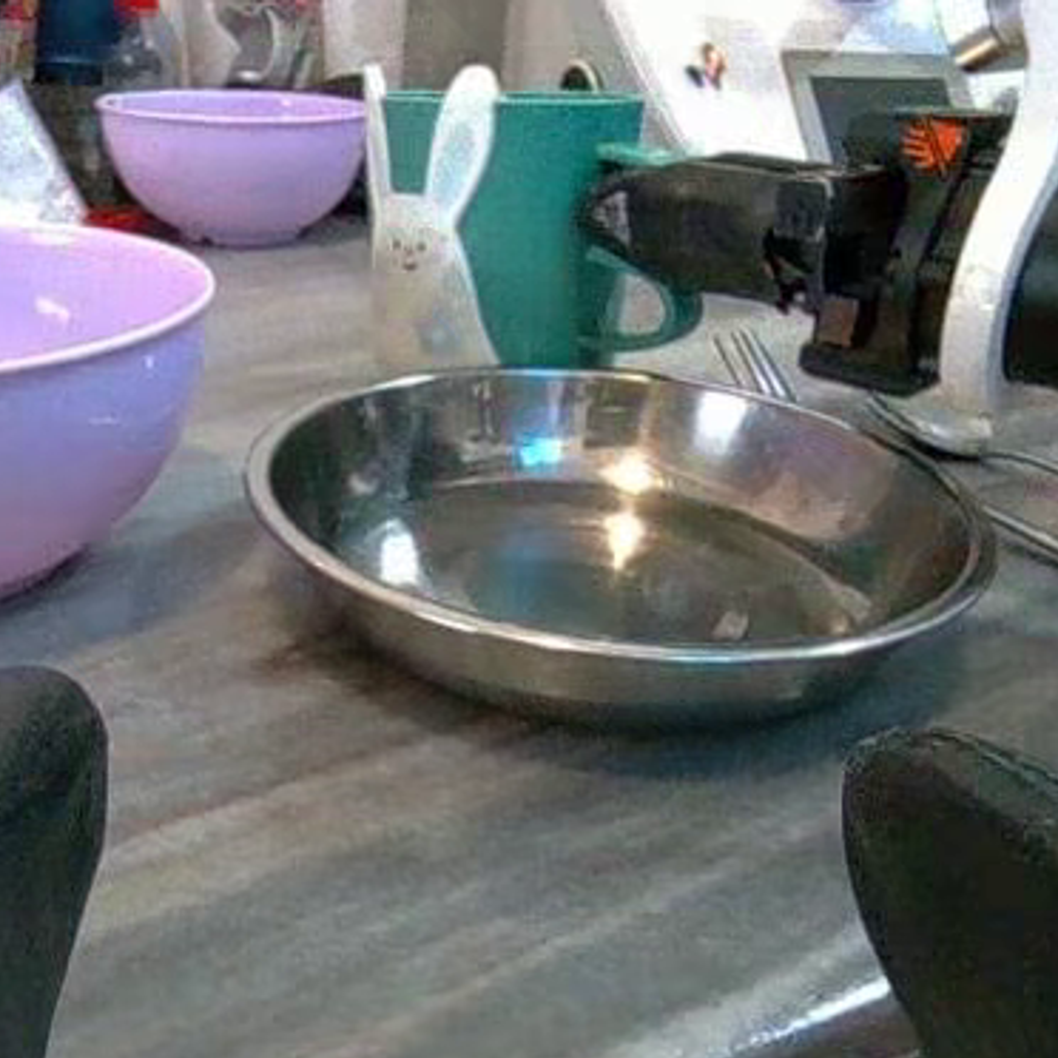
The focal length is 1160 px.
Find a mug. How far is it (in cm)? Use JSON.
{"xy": [547, 291], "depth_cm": 32.2}
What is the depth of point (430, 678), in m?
0.235
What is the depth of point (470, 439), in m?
0.311
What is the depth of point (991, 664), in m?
0.261
